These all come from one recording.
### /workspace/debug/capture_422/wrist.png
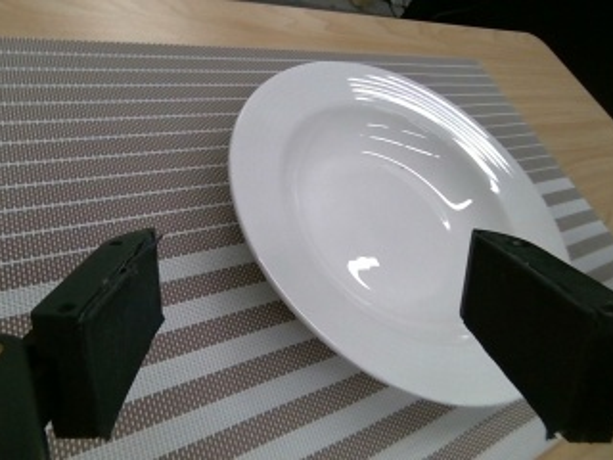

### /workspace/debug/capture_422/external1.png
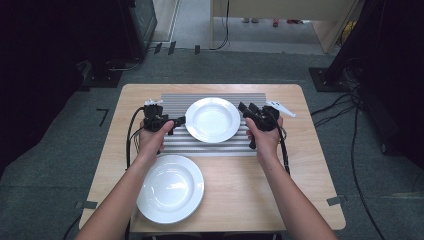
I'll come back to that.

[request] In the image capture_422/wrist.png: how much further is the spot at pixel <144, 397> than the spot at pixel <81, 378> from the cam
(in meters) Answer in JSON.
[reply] {"value_m": 0.097}
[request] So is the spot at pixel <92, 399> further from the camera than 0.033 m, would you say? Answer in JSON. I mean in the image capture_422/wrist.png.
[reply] {"value": true}
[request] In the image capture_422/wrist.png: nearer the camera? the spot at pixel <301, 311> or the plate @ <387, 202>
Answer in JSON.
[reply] {"value": "spot at pixel <301, 311>"}
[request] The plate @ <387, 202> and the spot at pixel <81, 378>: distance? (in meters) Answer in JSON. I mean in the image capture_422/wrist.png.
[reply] {"value_m": 0.226}
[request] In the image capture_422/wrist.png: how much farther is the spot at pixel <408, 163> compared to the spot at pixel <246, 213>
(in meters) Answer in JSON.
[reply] {"value_m": 0.104}
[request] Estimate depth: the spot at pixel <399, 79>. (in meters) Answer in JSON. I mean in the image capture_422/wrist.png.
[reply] {"value_m": 0.287}
